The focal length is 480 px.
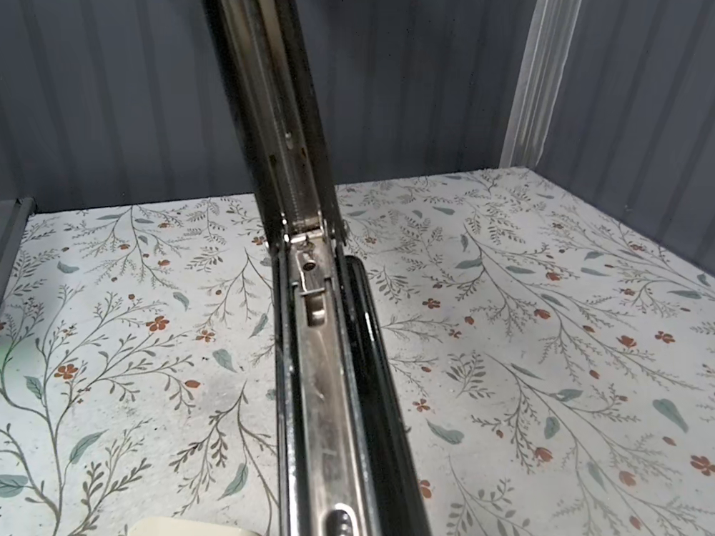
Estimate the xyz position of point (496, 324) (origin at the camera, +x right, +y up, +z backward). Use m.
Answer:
(0.127, -0.050, -0.444)

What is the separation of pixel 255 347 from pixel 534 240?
366mm

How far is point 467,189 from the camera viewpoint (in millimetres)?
712

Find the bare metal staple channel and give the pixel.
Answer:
(329, 409)

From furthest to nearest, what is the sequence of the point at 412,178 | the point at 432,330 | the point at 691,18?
the point at 412,178 → the point at 691,18 → the point at 432,330

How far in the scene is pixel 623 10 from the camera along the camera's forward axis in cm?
66.7

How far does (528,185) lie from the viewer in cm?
73.9

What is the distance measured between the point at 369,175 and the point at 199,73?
27.9 cm

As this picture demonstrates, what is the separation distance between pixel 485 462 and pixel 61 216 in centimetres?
52.9

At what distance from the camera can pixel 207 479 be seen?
0.290m

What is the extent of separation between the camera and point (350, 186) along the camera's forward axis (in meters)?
0.692

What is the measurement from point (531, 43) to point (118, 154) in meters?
0.618

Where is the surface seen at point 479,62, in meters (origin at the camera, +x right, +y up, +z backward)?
(0.183, 0.288, -0.754)

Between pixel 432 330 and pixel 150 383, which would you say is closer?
pixel 150 383

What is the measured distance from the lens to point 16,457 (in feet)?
0.965

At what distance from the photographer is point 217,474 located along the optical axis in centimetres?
29.3

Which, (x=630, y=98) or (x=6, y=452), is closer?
(x=6, y=452)

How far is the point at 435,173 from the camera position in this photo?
818mm
